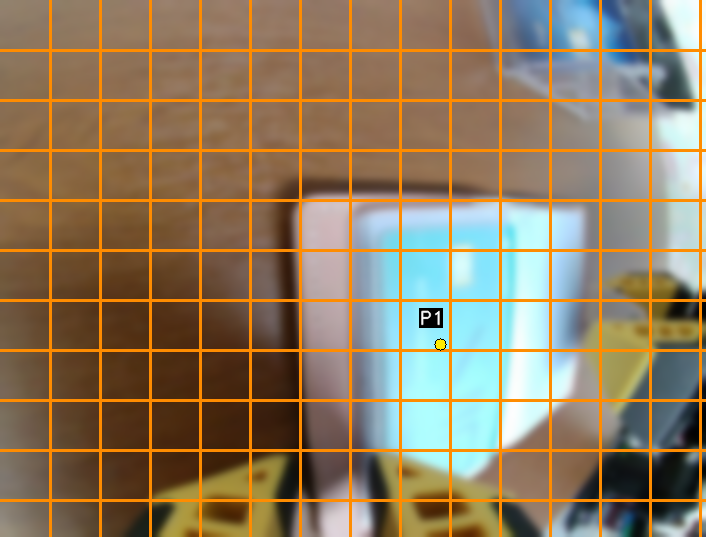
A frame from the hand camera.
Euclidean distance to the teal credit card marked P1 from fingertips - 1.6 inches
